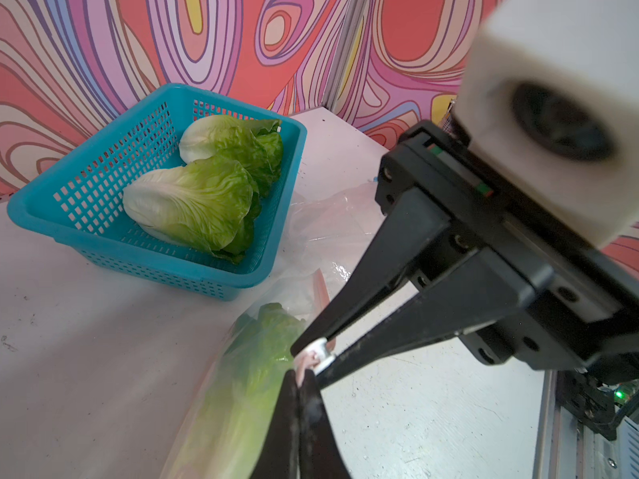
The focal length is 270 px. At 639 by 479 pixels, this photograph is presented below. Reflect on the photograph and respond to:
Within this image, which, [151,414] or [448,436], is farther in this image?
[448,436]

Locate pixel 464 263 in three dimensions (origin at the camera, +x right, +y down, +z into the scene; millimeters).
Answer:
(51, 8, 100)

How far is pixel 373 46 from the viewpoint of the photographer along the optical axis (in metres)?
0.74

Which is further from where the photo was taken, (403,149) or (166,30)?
(166,30)

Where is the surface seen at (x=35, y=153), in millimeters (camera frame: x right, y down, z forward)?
(-428, -122, 365)

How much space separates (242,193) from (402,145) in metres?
0.25

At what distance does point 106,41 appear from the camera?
0.36 m

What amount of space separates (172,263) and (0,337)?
20.0 cm

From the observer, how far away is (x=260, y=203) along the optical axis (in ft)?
1.35

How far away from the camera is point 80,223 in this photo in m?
0.30

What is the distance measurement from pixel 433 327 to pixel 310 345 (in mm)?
47

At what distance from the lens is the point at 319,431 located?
6.8 centimetres

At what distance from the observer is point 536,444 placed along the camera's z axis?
36.8cm

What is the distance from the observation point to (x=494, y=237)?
0.10 m

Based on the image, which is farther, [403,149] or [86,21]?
[86,21]

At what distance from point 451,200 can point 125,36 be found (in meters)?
0.52

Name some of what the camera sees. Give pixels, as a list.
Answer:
- pink zip strip (320,285)
- zip-top bag (276,291)

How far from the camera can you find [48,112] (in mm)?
352
